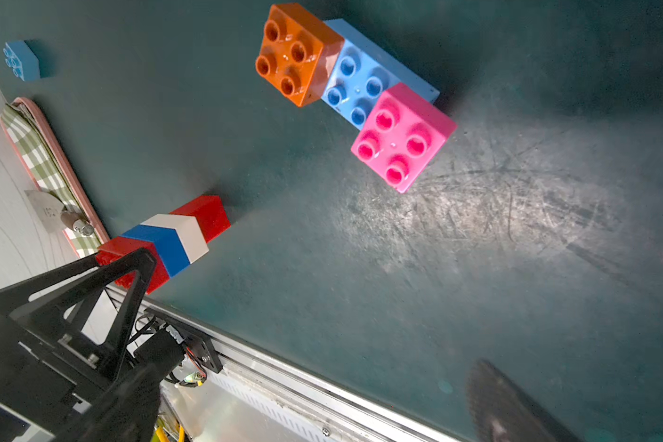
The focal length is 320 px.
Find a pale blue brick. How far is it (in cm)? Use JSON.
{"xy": [359, 83], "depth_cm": 15.7}
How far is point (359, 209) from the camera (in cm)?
21.3
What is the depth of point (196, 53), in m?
0.243
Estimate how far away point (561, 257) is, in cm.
15.4
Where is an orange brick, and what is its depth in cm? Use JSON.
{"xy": [295, 54], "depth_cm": 14.6}
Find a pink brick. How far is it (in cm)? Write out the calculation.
Pixel: (402, 135)
Opposite edges: (370, 112), (431, 160)
Span in the image = √((431 - 370)² + (160 - 112)²) = 78 px
Physical span ≈ 3.1 cm
Depth = focal length · physical span / span in the image = 320 · 3.1 / 78 = 12.7 cm
